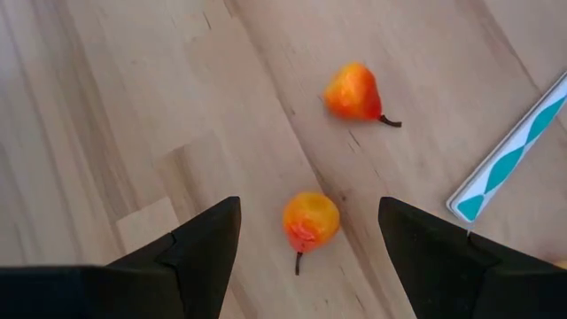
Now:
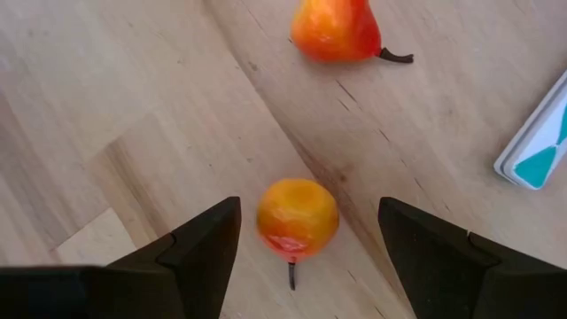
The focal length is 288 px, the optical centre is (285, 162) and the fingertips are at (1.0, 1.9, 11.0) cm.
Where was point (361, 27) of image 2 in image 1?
[369, 100]
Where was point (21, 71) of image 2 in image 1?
[119, 85]
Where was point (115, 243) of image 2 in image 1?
[164, 223]
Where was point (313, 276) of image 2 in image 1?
[313, 267]
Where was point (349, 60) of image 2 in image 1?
[359, 119]
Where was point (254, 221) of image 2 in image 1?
[276, 219]
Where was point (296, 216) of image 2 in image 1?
[312, 216]
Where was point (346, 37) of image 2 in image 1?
[360, 104]
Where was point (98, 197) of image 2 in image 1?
[159, 187]
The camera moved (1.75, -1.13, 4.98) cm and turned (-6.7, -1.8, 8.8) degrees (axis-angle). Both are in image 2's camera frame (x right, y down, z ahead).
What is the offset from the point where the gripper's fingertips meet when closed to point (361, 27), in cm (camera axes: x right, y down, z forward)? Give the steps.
In image 1: (369, 100)
Lens distortion: small
Without the rotation = (369, 100) rotated by (6.7, 1.8, -8.8) degrees = (368, 49)
Disparity in y = 49 − 27 = 22 px
Pixels from centre = 49 − 162 = -113 px
Depth = (focal length × move down − pixels from centre × move ahead) ÷ disparity = (288 × (-1.13) − (-113) × 4.98) ÷ 22 = (-325.44 − (-562.74)) ÷ 22 = 237.3 ÷ 22 = 10.8 cm
Right of the camera = (x − centre x) × depth ÷ focal length = (361 − 285) × 10.8 ÷ 288 = 2.9 cm
Down from the camera = (y − centre y) × depth ÷ focal length = (27 − 162) × 10.8 ÷ 288 = -5.1 cm
Offset = (right, down, depth) − fingertips = (2.9, -5.1, 10.8) − (1.0, 1.9, 11.0) = (1.9, -7.0, -0.2) cm
Is that point where the fingertips would close? no
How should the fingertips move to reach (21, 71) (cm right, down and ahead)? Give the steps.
In image 1: (119, 85)
Lens distortion: small
Without the rotation = (119, 85) rotated by (6.7, 1.8, -8.8) degrees = (113, 76)
Disparity in x = 113 − 21 = 92 px
Pixels from centre = 113 − 285 = -172 px
Depth = (focal length × move right − pixels from centre × move ahead) ÷ disparity = (288 × 1.75 − (-172) × 4.98) ÷ 92 = (504 − (-856.56)) ÷ 92 = 1360.56 ÷ 92 = 14.8 cm
Right of the camera ≈ -13.8 cm
Down from the camera ≈ -4.7 cm
Offset = (right, down, depth) − fingertips = (-13.8, -4.7, 14.8) − (1.0, 1.9, 11.0) = (-14.8, -6.6, 3.8) cm
Is that point where the fingertips would close? no
